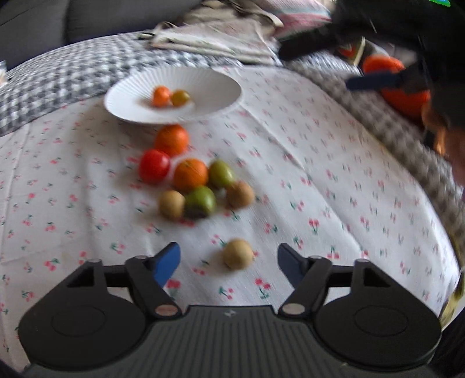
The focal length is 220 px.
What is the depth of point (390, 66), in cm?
34.0
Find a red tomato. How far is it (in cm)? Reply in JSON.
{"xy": [154, 166], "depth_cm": 21.8}
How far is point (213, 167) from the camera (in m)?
0.229
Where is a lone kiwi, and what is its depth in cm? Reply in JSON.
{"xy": [237, 253], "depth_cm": 17.3}
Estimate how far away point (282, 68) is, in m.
0.483
